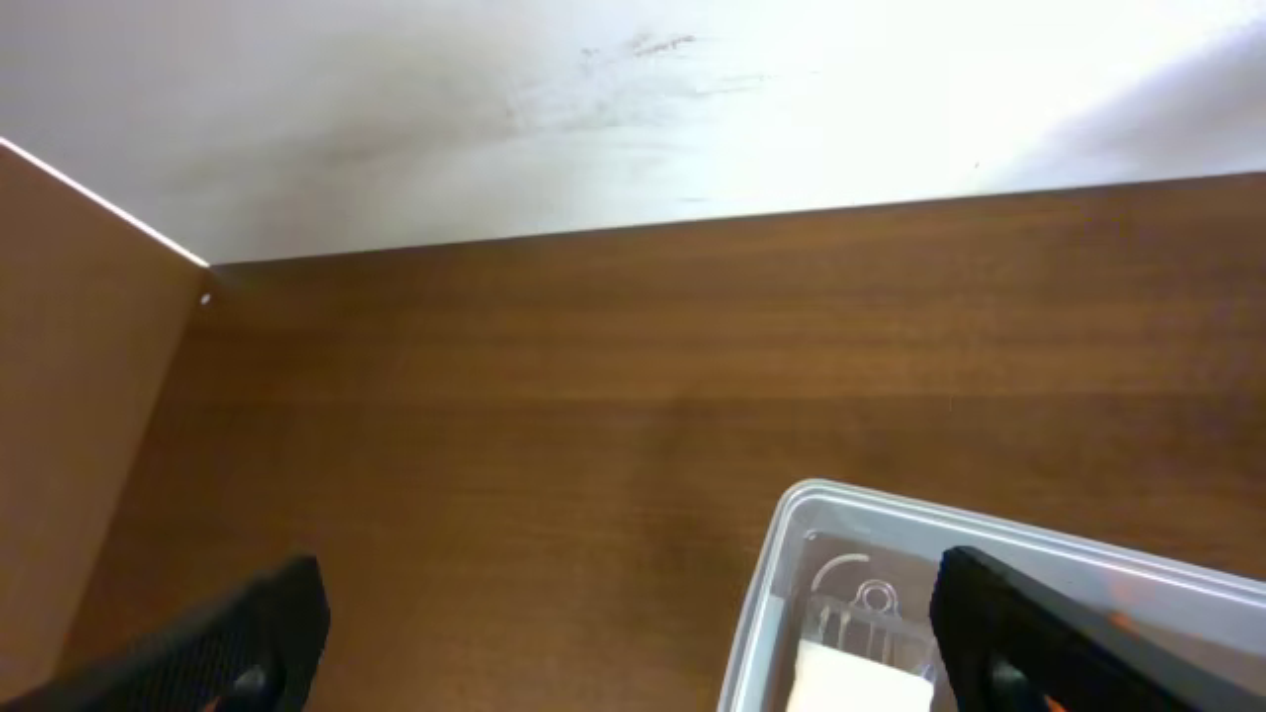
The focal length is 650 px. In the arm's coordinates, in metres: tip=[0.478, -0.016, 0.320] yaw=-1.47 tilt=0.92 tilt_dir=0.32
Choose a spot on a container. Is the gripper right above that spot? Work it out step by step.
Container: at (859, 533)
Spot straight below the gripper: (783, 639)
Error right in the picture ≈ 0.050 m
Error up in the picture ≈ 0.060 m
Picture right, in the arm's axes = (cos(yaw), sin(yaw)) = (cos(-1.47), sin(-1.47)) = (0.101, -0.995)
Picture up, in the arm's axes = (-sin(yaw), cos(yaw)) = (0.995, 0.101)
Move = error right × picture right + error up × picture up = 0.050 × (0.101, -0.995) + 0.060 × (0.995, 0.101) = (0.065, -0.044) m
Target = tip + move = (0.478, -0.016) + (0.065, -0.044) = (0.543, -0.060) m
Length of the move = √(0.065² + (-0.044)²) = 0.078 m
Lined up (within 0.02 m)? 0.078 ≥ 0.02, so no
